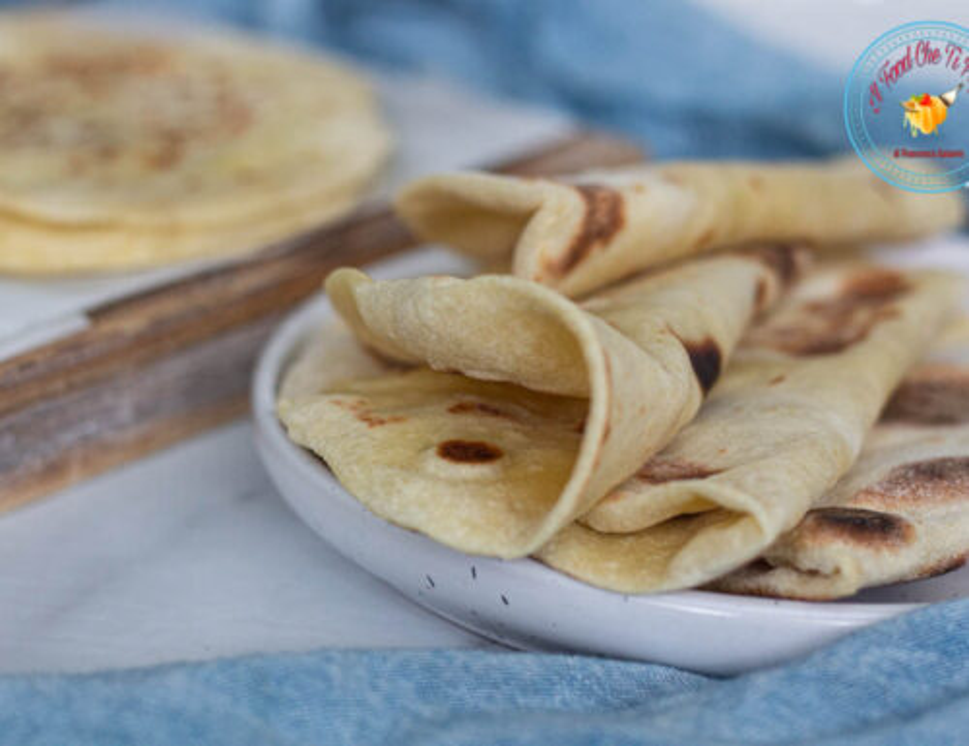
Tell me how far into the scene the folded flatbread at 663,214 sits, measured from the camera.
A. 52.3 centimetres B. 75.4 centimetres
A
